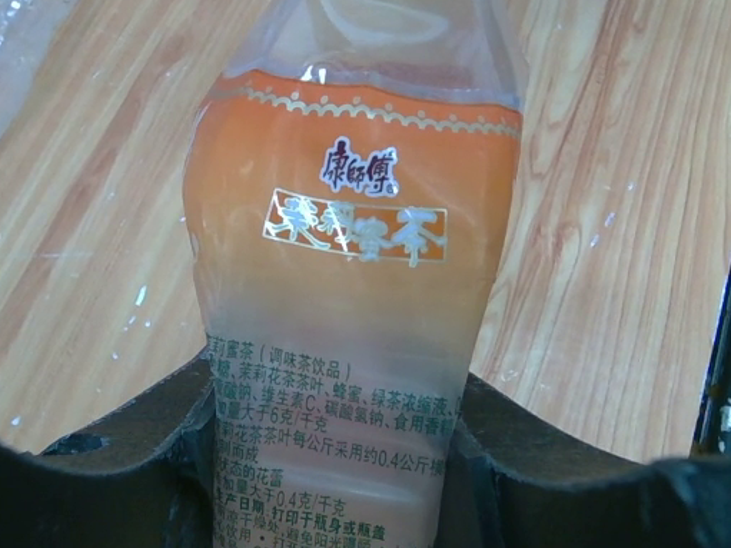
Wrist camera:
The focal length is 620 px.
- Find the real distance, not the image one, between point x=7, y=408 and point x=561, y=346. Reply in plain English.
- 9 inches or so.
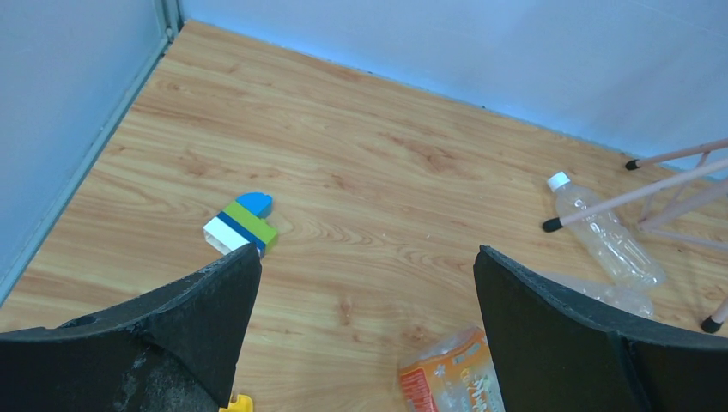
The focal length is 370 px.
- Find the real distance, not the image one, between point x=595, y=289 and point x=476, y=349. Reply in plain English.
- 9 inches or so.
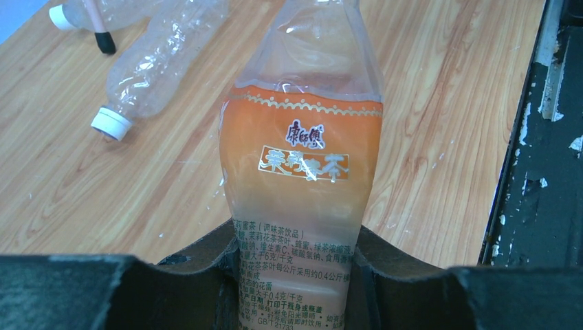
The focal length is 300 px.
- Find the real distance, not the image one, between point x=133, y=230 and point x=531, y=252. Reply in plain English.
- 12 inches or so.
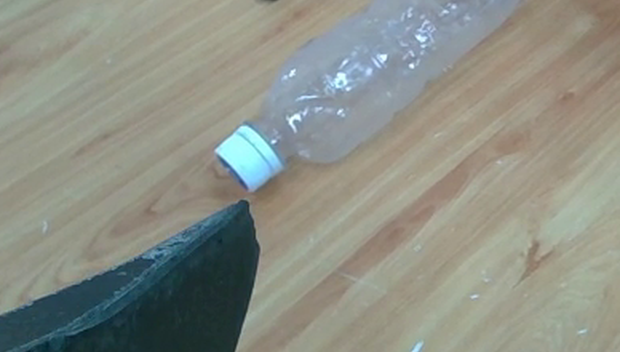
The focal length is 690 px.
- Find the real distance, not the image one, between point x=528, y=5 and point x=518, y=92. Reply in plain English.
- 3 inches or so.
